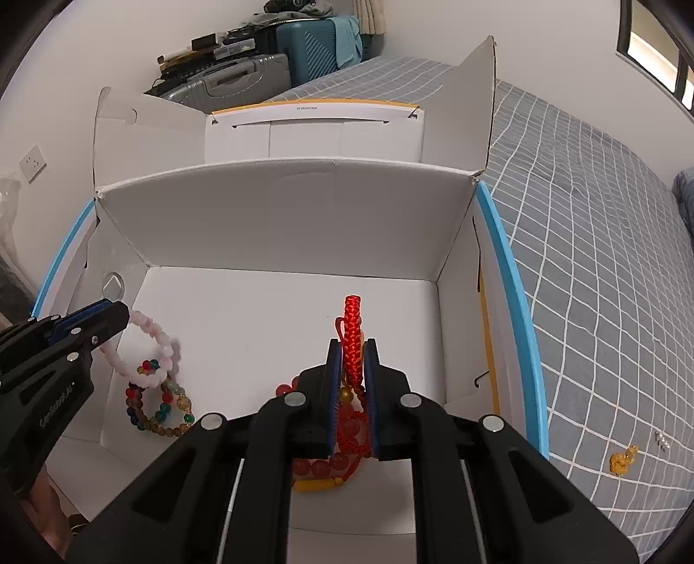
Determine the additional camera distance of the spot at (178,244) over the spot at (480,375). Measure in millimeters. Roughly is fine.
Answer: 88 millimetres
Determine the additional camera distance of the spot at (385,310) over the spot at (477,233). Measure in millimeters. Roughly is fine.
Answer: 80 millimetres
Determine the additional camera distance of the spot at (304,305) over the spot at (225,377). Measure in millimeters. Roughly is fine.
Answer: 39 millimetres
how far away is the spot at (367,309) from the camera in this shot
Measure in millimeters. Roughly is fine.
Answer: 230 millimetres
